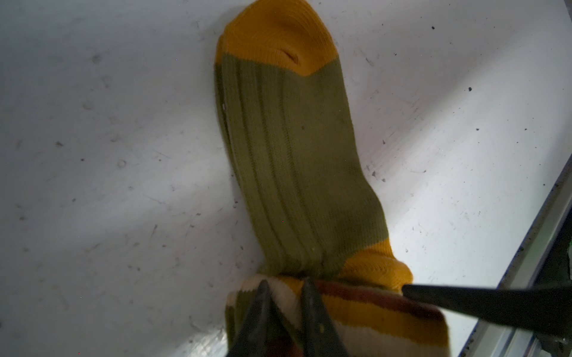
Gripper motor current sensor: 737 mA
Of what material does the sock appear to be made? Ribbed knitted fabric
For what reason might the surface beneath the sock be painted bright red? The surface is white, not red.
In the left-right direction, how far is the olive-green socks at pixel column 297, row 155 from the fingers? right by 0.9cm
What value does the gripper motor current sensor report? 737 mA
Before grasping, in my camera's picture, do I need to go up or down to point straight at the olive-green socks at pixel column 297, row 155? up
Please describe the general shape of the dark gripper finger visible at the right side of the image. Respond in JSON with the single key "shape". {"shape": "long and tapered"}
